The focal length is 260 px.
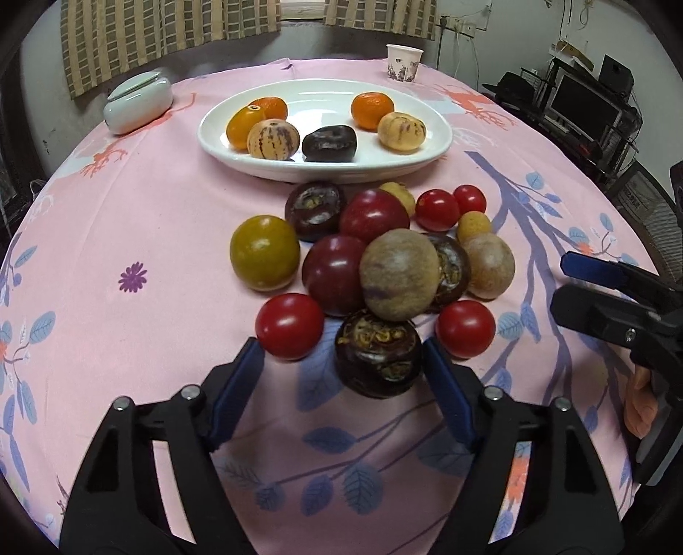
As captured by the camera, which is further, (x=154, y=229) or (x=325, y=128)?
(x=325, y=128)

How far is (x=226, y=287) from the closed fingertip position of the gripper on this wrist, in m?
0.072

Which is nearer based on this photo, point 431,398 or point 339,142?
point 431,398

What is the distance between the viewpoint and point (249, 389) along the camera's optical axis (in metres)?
0.093

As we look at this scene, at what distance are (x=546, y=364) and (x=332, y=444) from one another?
0.136 meters

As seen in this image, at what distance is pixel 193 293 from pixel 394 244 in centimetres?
11.6

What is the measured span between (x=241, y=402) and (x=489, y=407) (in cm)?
8.6

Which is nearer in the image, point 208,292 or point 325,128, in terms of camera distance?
point 208,292

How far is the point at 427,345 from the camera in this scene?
0.352 ft

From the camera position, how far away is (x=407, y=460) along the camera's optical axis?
0.305ft

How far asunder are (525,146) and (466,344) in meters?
0.363

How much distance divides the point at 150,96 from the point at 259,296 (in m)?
0.423

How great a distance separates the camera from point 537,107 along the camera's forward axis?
87.5 centimetres

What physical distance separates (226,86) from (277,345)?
491 mm

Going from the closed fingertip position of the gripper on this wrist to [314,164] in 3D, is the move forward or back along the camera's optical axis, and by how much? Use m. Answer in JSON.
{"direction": "forward", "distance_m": 0.022}

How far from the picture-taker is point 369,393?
10.6 cm

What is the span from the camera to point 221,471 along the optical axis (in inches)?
3.25

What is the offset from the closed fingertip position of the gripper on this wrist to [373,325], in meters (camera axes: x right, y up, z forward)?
(0.014, 0.011, -0.019)

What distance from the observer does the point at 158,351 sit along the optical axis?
11.3 centimetres

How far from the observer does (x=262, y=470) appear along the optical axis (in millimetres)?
86

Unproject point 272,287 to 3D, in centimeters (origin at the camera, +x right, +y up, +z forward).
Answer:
(-3.5, -0.8, 13.2)

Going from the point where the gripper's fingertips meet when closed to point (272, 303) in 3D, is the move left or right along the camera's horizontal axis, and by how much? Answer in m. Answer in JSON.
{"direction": "left", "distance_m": 0.030}

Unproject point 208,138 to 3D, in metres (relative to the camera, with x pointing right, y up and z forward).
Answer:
(-0.120, 0.119, 0.192)

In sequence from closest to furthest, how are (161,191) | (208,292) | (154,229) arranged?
(208,292) → (154,229) → (161,191)

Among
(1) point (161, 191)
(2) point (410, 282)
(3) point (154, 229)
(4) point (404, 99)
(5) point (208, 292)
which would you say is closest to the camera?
(2) point (410, 282)

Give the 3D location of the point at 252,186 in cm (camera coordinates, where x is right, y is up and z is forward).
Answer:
(-7.0, 6.7, 19.3)

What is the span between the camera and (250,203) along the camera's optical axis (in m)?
0.183
